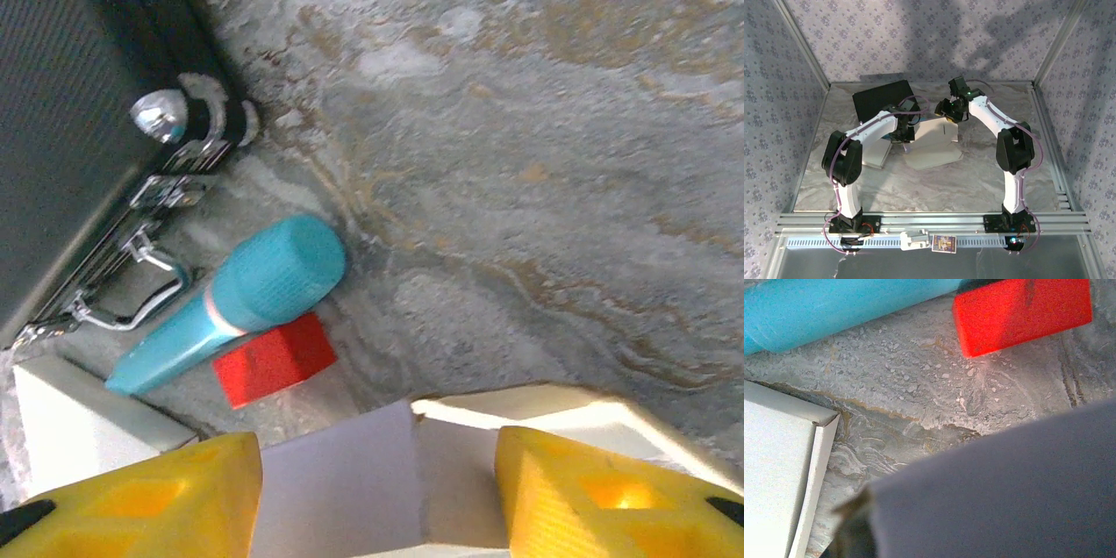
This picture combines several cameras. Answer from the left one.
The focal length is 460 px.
Find: distance between gripper tips and the teal tube near [231, 305].
(1) 140 millimetres (2) 206 millimetres
(1) 140 millimetres
Find: distance between gripper tips and the red block near [277, 359].
(1) 47 millimetres (2) 81 millimetres (3) 140 millimetres (4) 240 millimetres
(3) 140 millimetres
